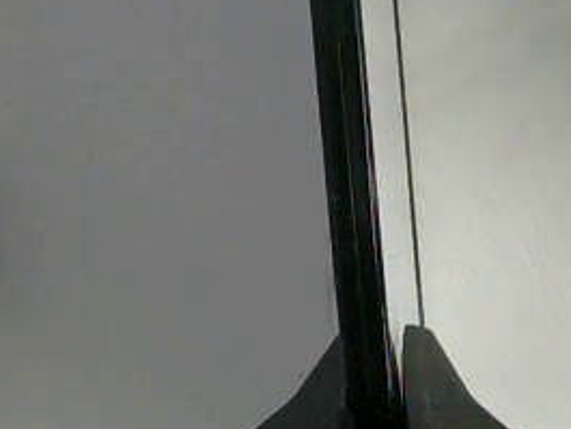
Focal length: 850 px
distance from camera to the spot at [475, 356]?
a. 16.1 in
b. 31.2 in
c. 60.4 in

a. 16.1 in

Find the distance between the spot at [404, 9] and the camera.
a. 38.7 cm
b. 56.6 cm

a. 38.7 cm

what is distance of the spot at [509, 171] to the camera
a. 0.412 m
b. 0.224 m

a. 0.412 m

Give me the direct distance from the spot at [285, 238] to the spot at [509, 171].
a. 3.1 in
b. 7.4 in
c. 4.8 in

c. 4.8 in

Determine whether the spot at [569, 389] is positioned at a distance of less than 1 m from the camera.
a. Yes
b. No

a. Yes

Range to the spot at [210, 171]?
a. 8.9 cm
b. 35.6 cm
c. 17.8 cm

b. 35.6 cm

